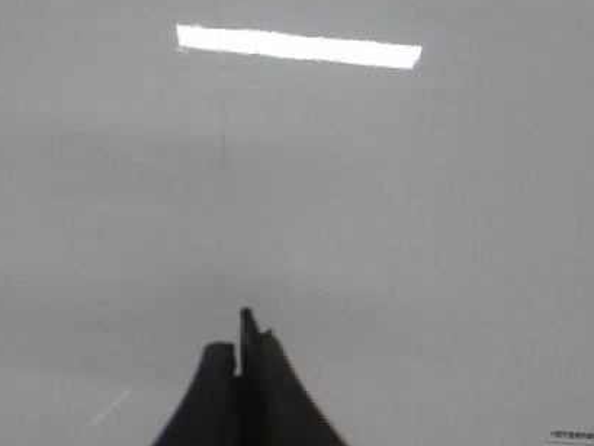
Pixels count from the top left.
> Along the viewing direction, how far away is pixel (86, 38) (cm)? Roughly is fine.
Roughly 29 cm.
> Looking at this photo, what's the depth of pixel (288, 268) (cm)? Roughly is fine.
It's about 31 cm away.
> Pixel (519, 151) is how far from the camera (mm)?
311 mm, roughly.
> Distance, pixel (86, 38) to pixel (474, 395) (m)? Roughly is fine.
Close to 0.23 m.
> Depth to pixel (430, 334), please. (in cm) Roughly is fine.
32 cm, roughly.
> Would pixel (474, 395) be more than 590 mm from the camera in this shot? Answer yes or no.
No.
